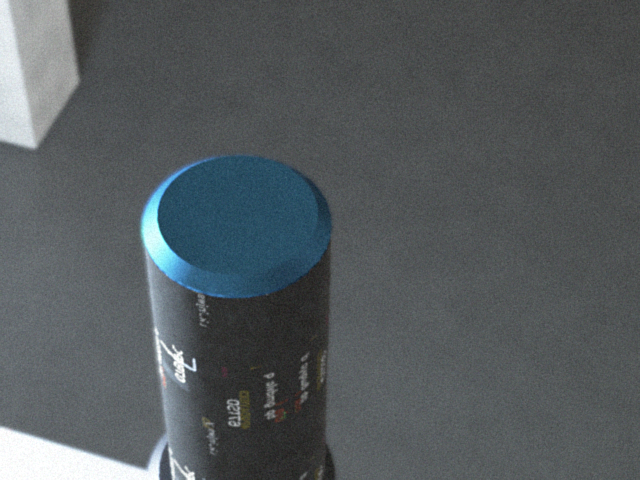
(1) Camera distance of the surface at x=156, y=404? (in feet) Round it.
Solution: about 6 feet
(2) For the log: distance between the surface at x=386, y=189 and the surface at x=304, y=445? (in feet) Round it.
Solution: about 5 feet
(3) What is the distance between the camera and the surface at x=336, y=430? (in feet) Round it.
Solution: about 6 feet
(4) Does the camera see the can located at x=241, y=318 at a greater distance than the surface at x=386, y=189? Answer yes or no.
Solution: no
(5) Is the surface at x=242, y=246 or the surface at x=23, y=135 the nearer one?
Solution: the surface at x=242, y=246
